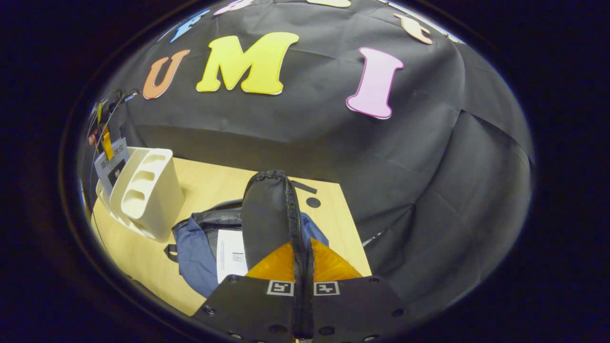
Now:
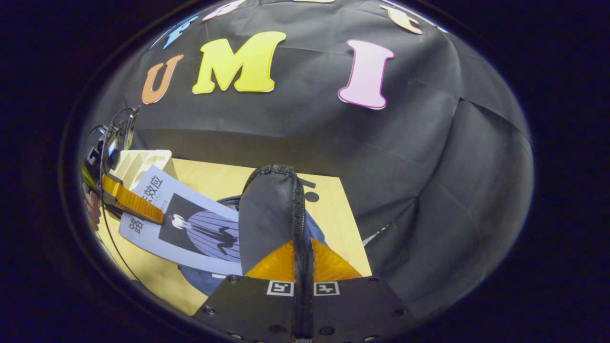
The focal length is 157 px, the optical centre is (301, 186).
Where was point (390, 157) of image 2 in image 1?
[390, 165]
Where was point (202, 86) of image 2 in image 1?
[207, 84]
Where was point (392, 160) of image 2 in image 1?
[392, 168]
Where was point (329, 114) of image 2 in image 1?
[335, 121]
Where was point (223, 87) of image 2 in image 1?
[229, 87]
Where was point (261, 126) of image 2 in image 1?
[266, 129]
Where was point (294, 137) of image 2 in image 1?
[299, 143]
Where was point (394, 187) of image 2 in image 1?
[392, 194]
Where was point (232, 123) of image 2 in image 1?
[236, 124]
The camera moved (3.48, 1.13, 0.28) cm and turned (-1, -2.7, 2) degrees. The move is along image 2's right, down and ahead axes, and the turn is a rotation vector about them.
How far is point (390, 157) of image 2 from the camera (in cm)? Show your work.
Match in image 1: (390, 165)
Lens distortion: too large to triangulate
Depth ≈ 54.3 cm
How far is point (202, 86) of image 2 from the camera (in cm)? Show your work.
Match in image 1: (207, 84)
Lens distortion: too large to triangulate
Depth ≈ 39.6 cm
